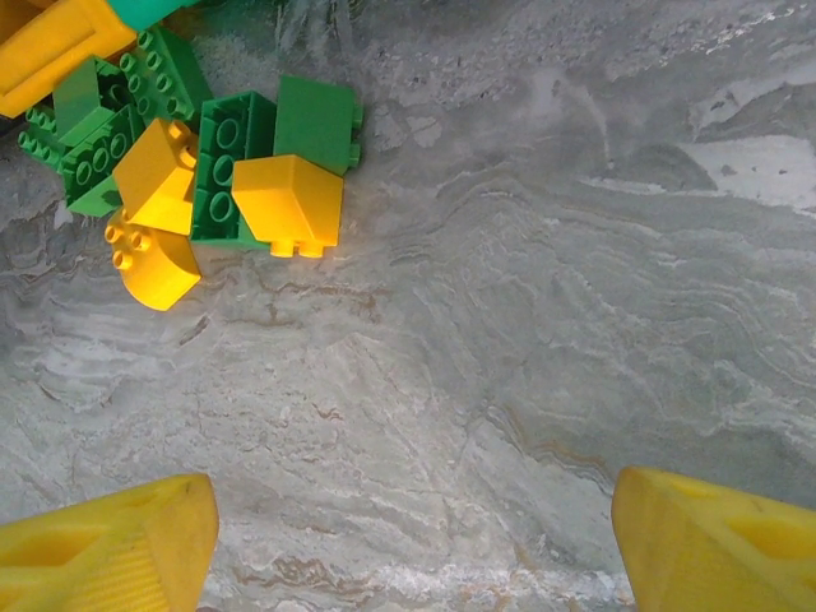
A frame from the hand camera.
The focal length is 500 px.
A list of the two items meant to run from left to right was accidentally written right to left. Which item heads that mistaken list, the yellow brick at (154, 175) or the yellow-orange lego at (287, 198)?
The yellow-orange lego.

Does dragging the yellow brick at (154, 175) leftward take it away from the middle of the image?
Yes.

